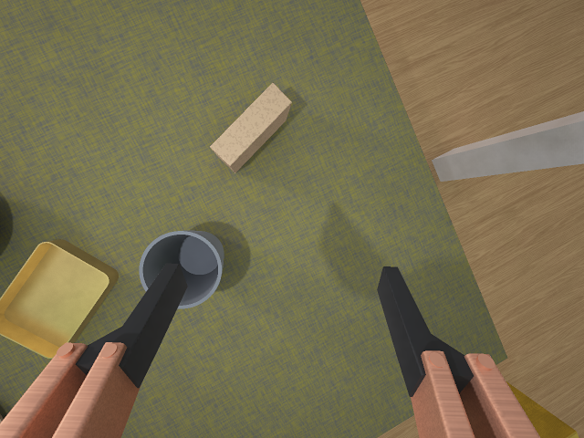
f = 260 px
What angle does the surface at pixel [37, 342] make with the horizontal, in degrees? 89
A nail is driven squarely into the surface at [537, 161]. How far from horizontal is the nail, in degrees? 0
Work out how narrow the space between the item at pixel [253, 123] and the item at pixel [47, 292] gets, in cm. 25
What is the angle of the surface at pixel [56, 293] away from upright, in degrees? 90
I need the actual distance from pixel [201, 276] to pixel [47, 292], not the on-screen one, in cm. 23
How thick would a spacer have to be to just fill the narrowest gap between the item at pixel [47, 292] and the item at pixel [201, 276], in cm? 9
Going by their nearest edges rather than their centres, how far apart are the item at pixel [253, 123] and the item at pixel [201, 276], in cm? 10
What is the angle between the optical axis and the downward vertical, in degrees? 8
